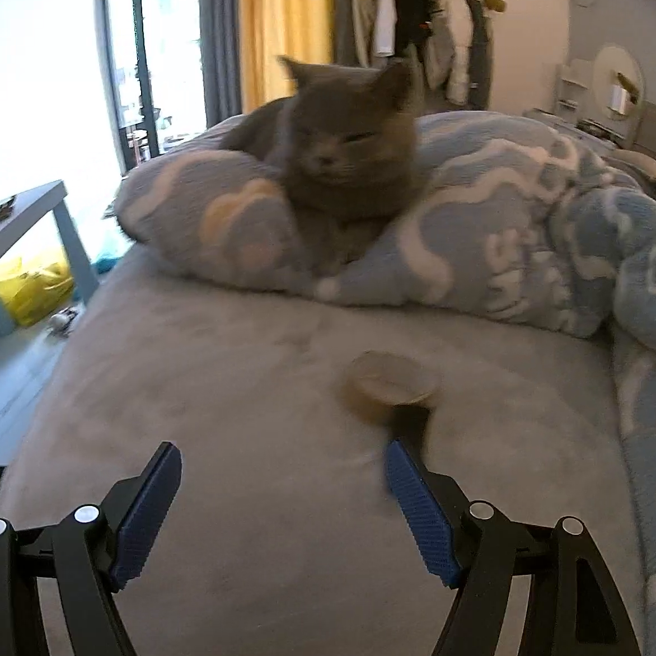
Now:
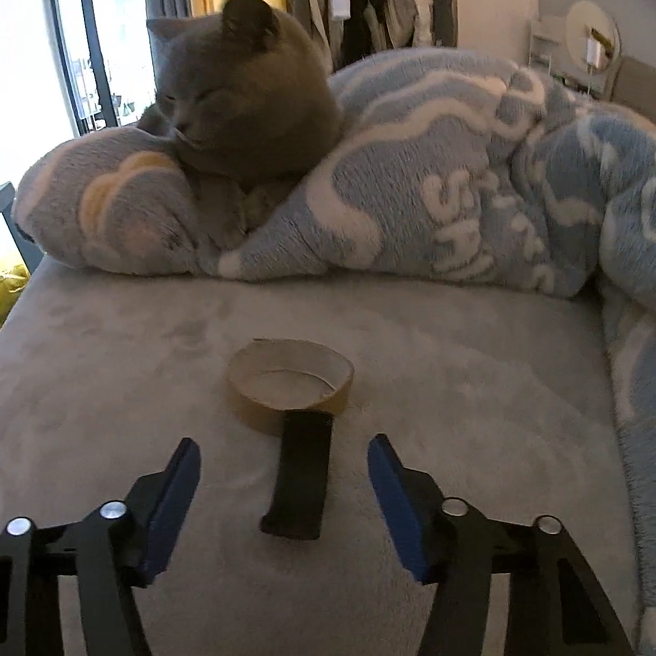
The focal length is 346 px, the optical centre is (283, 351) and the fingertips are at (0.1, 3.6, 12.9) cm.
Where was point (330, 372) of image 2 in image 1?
[416, 382]
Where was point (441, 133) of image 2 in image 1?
[500, 198]
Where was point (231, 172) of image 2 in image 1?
[332, 209]
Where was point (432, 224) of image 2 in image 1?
[489, 272]
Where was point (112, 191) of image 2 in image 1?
[235, 210]
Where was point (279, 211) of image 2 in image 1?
[373, 249]
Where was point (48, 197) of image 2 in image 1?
[168, 205]
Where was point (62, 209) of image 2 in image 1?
[183, 218]
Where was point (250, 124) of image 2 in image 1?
[378, 169]
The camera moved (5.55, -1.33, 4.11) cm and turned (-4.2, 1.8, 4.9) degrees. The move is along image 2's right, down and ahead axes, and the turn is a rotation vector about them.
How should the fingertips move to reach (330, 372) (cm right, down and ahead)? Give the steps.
Same point in image 1: (416, 382)
Lens distortion: too large to triangulate
Depth ≈ 16.4 cm
Right of the camera = (x - centre x) * depth / focal length = (330 - 283) * 16.4 / 346 = 2.2 cm
Down from the camera = (y - centre y) * depth / focal length = (372 - 351) * 16.4 / 346 = 1.0 cm
From the fingertips = (right, down, depth) - fingertips = (2.2, 1.0, 16.4) - (0.1, 3.6, 12.9) = (2.1, -2.6, 3.5) cm
Would closing now pinch that exact spot? no
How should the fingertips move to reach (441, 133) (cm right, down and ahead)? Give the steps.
Same point in image 1: (500, 198)
Lens distortion: too large to triangulate
Depth ≈ 17.4 cm
Right of the camera ≈ 10.3 cm
Down from the camera ≈ -14.2 cm
From the fingertips = (right, down, depth) - fingertips = (10.3, -14.2, 17.4) - (0.1, 3.6, 12.9) = (10.2, -17.8, 4.5) cm
Would closing now pinch that exact spot? no
